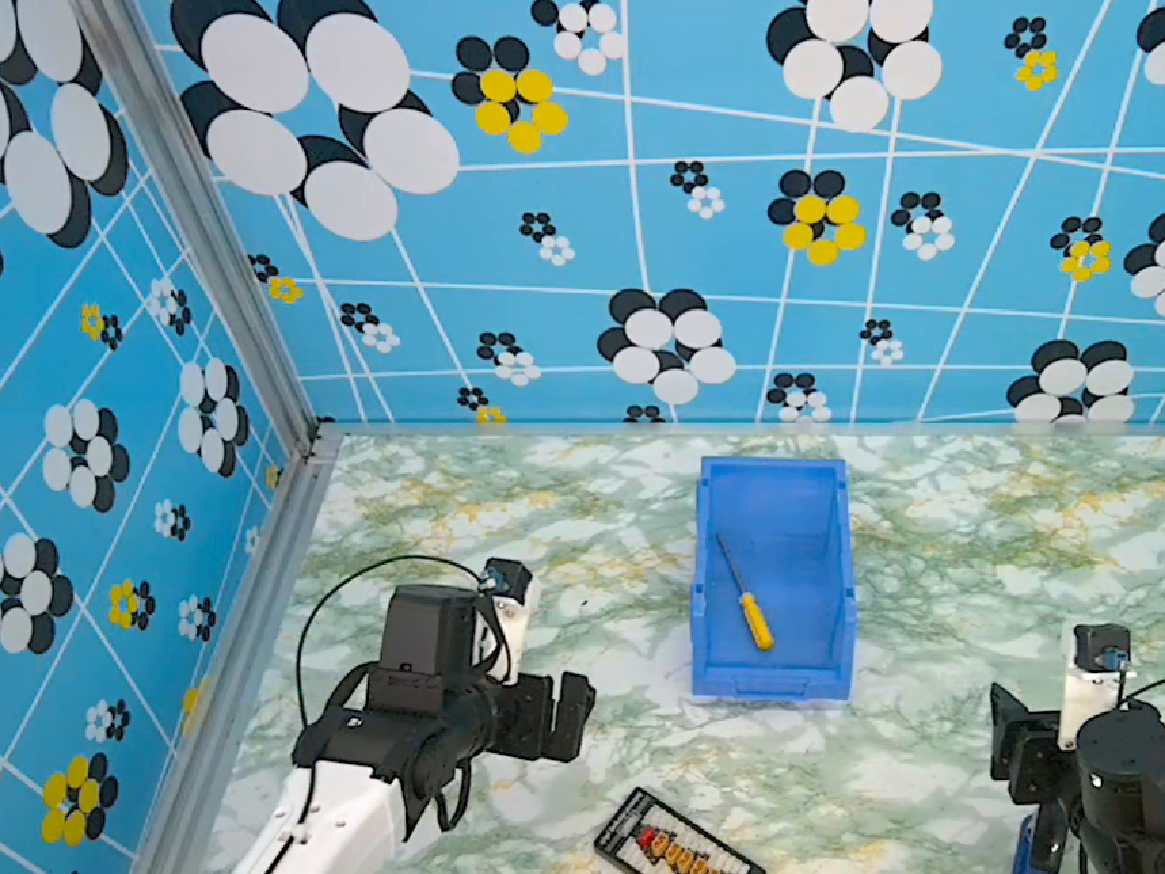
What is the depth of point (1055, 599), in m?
1.069
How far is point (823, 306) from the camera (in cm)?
113.0
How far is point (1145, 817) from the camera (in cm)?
60.3
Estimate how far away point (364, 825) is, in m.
0.549
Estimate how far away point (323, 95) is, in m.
0.947
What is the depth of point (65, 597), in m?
0.842
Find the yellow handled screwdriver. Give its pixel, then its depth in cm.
(754, 618), 103.9 cm
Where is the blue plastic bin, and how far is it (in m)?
(777, 619), 1.069 m
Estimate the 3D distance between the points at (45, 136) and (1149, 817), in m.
0.964
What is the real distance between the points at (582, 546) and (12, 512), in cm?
52.4
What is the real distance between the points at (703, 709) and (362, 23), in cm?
70.6
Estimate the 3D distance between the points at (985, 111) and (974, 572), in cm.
46.9
